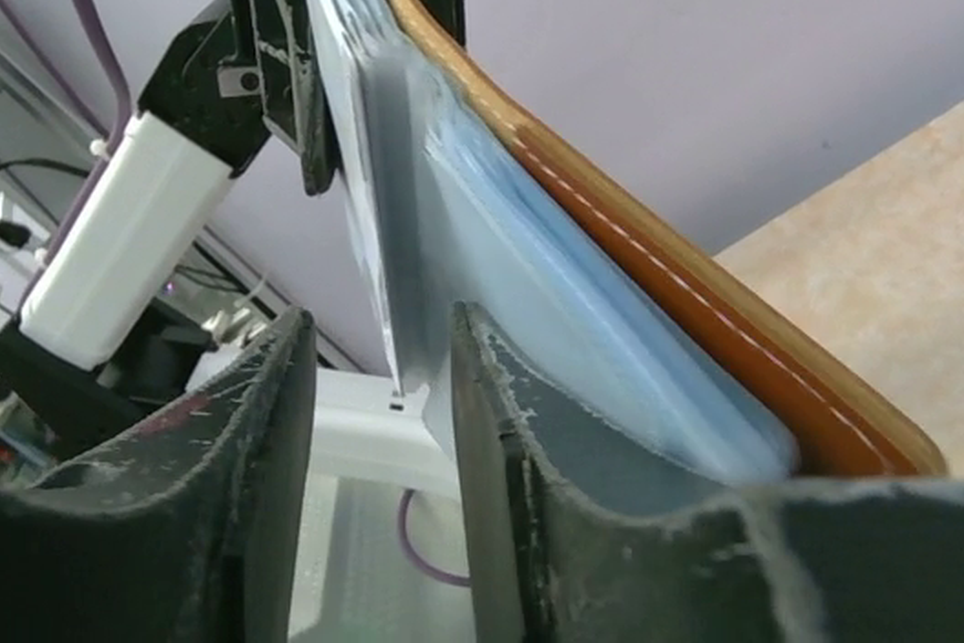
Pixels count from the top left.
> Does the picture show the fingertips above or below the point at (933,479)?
Above.
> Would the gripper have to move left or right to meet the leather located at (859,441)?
Right.
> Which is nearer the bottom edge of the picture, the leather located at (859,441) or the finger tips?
The leather located at (859,441).
